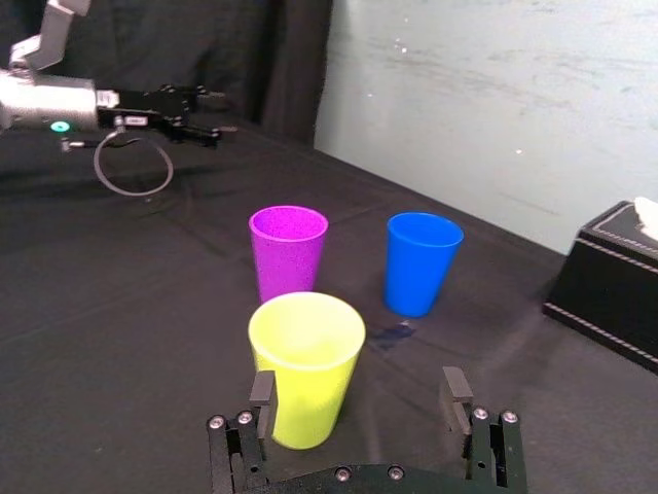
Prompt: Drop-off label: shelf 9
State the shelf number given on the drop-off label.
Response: The drop-off label says shelf 9.

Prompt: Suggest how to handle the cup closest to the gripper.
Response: Grip its sides gently, keeping it upright.

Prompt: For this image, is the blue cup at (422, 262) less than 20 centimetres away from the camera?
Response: No

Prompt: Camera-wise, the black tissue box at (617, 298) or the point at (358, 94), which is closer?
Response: The black tissue box at (617, 298)

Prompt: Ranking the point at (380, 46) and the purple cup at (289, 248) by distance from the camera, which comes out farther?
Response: The point at (380, 46)

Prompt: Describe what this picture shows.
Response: A robot gripper is positioned near three colourful cups on a dark cloth, with another robotic arm at the upper left and a black tissue box on the right.

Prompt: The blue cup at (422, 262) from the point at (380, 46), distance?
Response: 77 centimetres

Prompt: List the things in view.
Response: There are purple, blue and yellow cups, a black tissue box, a gripper and another robotic arm.

